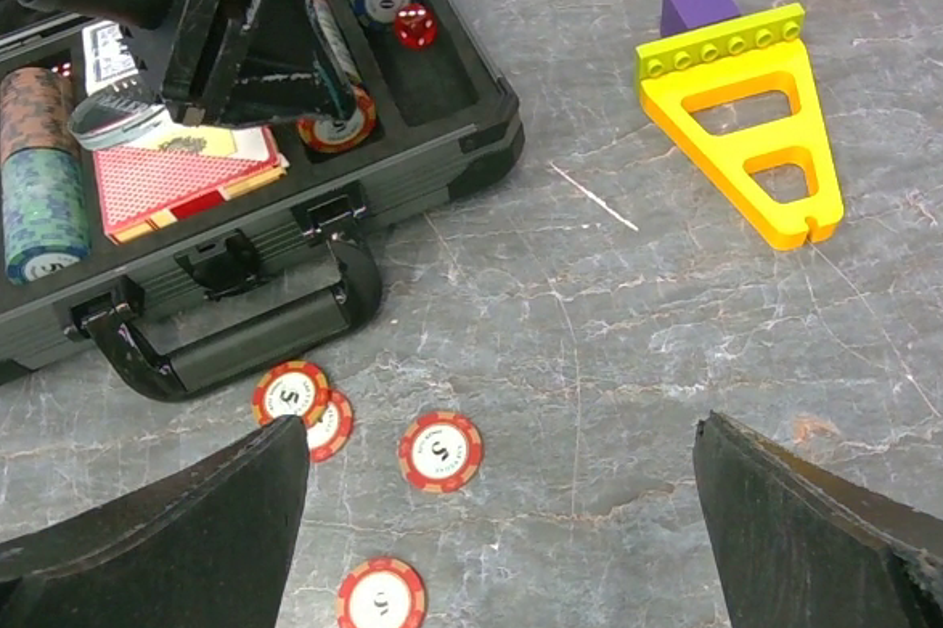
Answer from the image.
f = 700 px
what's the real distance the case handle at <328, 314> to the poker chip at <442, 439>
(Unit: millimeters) 86 mm
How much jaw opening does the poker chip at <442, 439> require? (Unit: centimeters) I'd put it at 4.0 cm.
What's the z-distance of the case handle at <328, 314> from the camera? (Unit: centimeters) Roughly 34.9 cm from the viewpoint.
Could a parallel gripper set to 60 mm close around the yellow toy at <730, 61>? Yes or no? no
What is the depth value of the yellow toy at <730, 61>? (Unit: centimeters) Estimated at 39.5 cm.
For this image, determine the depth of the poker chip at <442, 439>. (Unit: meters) The depth is 0.333 m.
